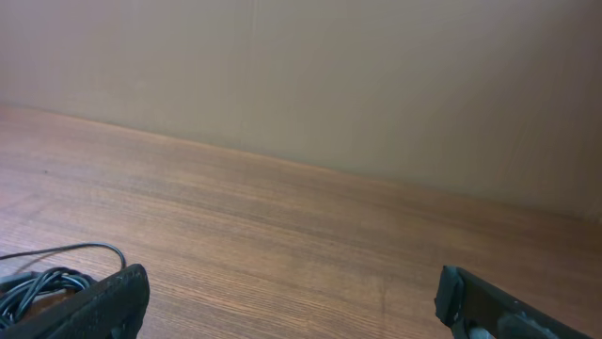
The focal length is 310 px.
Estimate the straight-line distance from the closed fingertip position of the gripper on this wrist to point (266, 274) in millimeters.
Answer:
267

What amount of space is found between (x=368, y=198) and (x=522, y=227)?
26.5cm

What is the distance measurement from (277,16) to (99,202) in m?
0.420

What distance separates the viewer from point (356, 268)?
37.4 cm

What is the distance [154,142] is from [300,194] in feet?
1.108

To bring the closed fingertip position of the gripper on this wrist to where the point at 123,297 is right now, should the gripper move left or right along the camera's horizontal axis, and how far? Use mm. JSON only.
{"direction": "left", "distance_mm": 46}

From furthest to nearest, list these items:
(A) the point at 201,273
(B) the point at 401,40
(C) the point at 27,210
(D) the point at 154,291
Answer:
(B) the point at 401,40, (C) the point at 27,210, (A) the point at 201,273, (D) the point at 154,291

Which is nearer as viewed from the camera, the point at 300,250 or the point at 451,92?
the point at 300,250

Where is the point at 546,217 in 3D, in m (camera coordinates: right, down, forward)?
(0.467, 0.090, 0.566)

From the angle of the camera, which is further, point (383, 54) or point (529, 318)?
point (383, 54)

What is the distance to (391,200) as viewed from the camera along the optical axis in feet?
1.789

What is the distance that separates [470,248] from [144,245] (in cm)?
44.3

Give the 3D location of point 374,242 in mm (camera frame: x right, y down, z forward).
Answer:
(107, 103, 426)

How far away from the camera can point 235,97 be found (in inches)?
24.45

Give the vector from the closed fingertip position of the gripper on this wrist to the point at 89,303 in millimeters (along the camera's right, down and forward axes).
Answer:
(-47, -4, -27)

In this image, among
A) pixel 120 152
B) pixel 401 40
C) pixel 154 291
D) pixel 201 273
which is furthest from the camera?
pixel 120 152

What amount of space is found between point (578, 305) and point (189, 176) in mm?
567

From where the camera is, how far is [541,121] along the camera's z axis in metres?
0.539

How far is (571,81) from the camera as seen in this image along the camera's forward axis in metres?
0.507

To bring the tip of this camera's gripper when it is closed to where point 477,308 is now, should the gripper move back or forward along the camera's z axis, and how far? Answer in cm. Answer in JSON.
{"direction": "back", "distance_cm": 1.7}

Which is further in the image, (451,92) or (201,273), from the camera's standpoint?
(451,92)

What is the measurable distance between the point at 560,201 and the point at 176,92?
2.622 feet

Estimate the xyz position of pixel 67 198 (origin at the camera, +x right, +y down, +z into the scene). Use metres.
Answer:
(-0.321, 0.041, 0.420)

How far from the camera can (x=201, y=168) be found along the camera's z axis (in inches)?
21.92

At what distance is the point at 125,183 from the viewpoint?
0.476 metres

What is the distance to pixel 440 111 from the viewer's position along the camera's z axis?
56.3cm

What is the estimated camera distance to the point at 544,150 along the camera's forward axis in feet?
1.827
